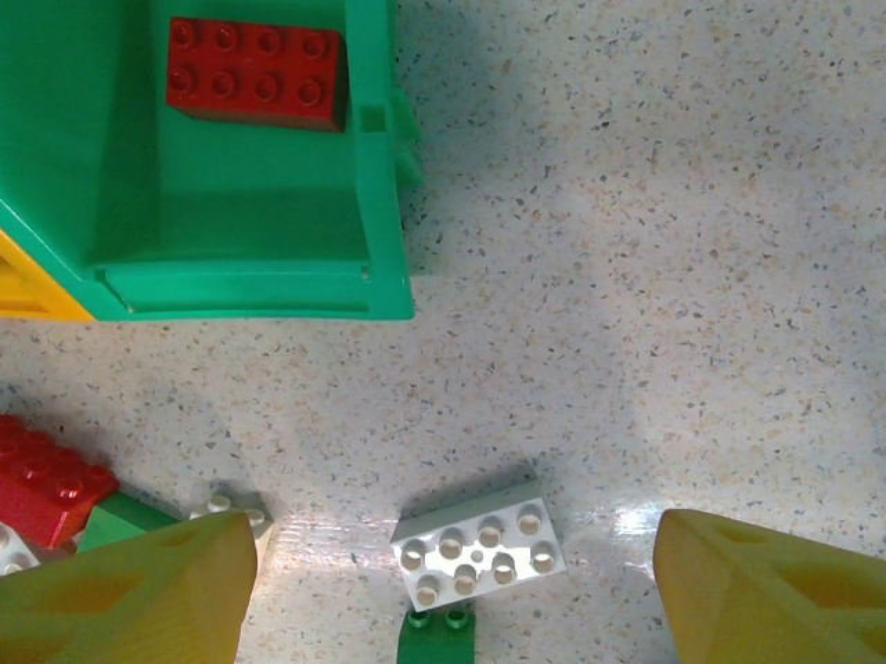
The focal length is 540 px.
**Question:** Distance of the green brick near [118, 518] from the gripper fingertips? No need to be exact. Tell me briefly.
**Answer:** approx 20cm

**Question:** Along the viewing direction, how far away is the small green lego near [432, 637]? No need to be exact. Tell me briefly.
**Answer:** I'd estimate 22cm.

**Question:** The small green lego near [432, 637] — how much sideways and how much up or down to line up? No need to be exact. Tell me briefly.
**Answer:** It needs 1cm to the left and 14cm down.

**Question:** For alignment with the red lego near [231, 72], what lateral step should the arm take? No need to be exact. Tell me briefly.
**Answer:** Estimate: 8cm to the left.

**Question:** Would moving the gripper 9cm in its pointing direction leave it still before the red lego near [231, 72]?
**Answer:** yes

**Question:** Camera frame question: should the TCP go up or down to point at the red lego near [231, 72]? Tell me briefly.
**Answer:** Move up in the image.

